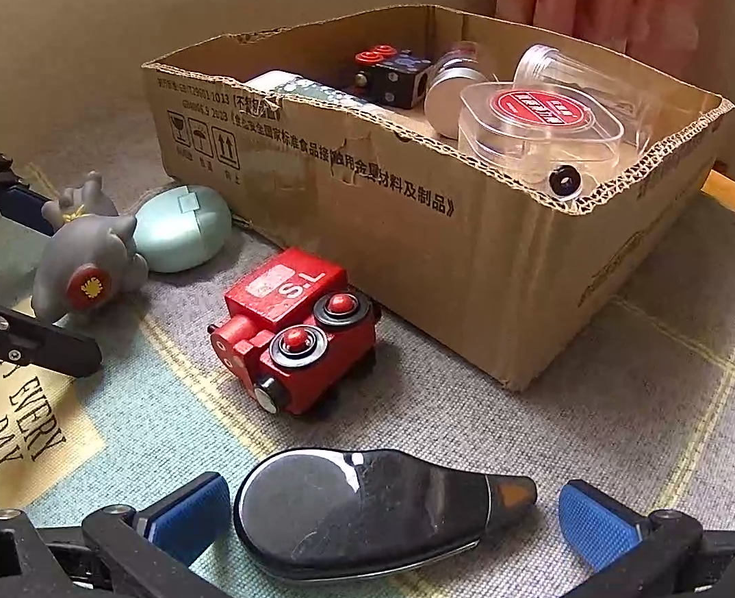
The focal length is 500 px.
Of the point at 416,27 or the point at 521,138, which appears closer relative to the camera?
the point at 521,138

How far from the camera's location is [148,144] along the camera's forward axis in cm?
34.1

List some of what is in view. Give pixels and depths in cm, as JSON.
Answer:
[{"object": "mat", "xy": [685, 386], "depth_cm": 17.4}]

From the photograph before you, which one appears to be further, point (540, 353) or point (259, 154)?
point (259, 154)

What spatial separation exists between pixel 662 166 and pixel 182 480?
0.198m

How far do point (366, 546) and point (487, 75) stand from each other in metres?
0.263

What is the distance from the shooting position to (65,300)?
185mm

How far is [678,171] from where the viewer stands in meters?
0.190

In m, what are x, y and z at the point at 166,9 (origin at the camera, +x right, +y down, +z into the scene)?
(-0.186, -0.272, 0.392)

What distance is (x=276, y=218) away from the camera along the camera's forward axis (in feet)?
0.734

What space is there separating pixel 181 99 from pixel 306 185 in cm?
9.8

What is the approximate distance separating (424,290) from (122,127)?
0.338m

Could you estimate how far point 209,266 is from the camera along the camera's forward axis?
0.765 feet

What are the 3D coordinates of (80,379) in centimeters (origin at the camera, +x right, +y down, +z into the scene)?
(-11.9, 3.0, 18.5)

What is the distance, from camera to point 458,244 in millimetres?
153

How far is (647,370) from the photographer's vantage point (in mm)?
181

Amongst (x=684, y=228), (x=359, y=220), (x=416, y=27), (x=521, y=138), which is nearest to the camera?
(x=359, y=220)

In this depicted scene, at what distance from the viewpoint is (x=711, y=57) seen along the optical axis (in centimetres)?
90.4
